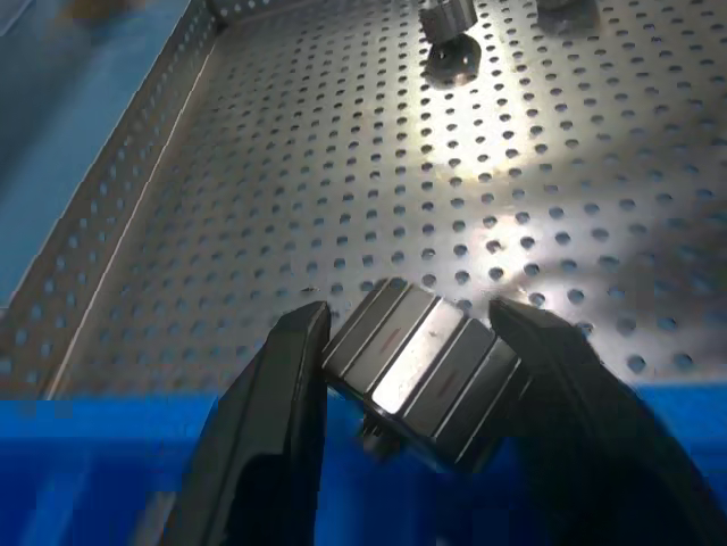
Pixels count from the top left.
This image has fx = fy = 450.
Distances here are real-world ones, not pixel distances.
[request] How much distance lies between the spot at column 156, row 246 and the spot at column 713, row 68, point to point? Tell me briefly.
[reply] Around 330 millimetres.
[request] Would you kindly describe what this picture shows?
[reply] Two dark gripper fingers hold a shiny, grooved metal part above a blue surface, in front of a perforated metal tray with other metal pieces at its far end.
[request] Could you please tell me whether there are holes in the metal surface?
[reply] Yes, there are many holes.
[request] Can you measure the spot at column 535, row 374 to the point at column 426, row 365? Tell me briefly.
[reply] 20 millimetres or so.
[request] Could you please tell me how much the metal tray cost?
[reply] Sorry, the photo can't tell me its price.
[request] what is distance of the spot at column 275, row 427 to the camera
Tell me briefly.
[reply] Close to 66 millimetres.
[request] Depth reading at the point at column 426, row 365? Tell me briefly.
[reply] 88 millimetres or so.
